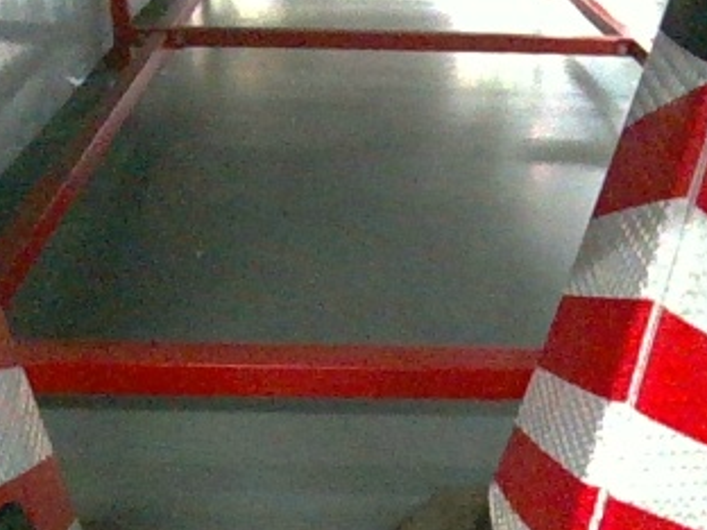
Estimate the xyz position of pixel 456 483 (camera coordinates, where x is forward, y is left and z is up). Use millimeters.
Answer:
(925, -105, -225)

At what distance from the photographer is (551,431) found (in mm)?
635

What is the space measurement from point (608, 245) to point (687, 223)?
0.081 m

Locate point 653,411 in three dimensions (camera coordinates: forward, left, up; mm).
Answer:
(542, -179, -88)

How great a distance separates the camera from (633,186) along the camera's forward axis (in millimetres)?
557

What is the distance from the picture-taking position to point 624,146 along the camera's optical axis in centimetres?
58.2

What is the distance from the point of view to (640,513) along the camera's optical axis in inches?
22.28

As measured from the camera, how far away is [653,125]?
539 millimetres

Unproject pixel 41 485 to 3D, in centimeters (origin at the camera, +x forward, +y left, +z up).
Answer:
(57.2, 19.8, -14.1)

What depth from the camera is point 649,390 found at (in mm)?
538

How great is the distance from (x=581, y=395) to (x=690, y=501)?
3.69 inches

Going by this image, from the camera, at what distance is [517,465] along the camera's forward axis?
69.5 cm

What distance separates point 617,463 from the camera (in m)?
0.555

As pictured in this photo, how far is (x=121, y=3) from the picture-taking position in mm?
2070
